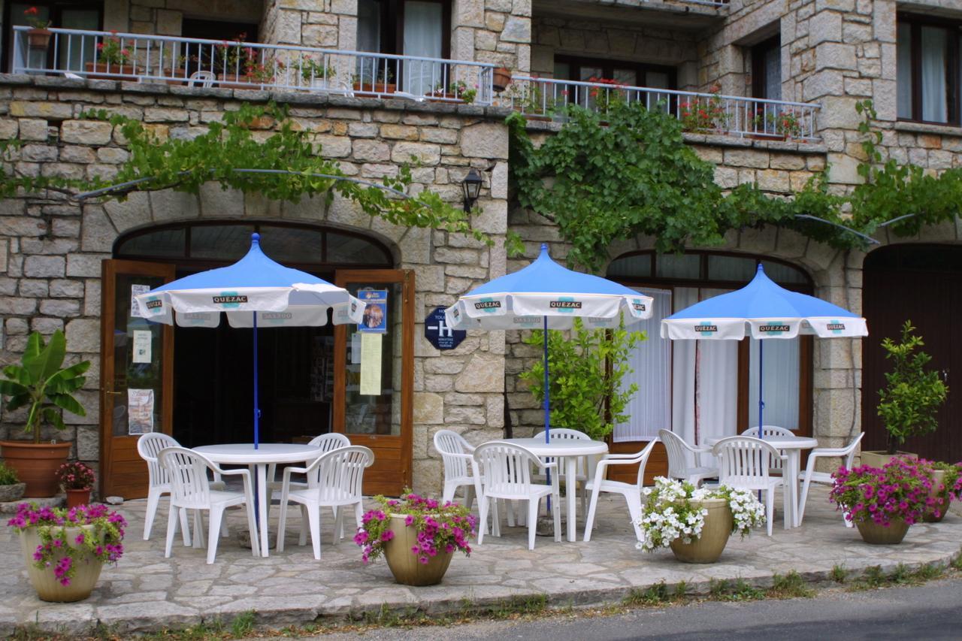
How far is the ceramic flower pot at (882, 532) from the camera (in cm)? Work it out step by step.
Edge pixels: (855, 527), (909, 527)
Actual size ≈ 40.6 cm
Size in the image = 909 - 855 = 54 px
Focal length ≈ 1080 px
Depth = focal length · actual size / size in the image = 1080 · 40.6 / 54 = 812.0 cm
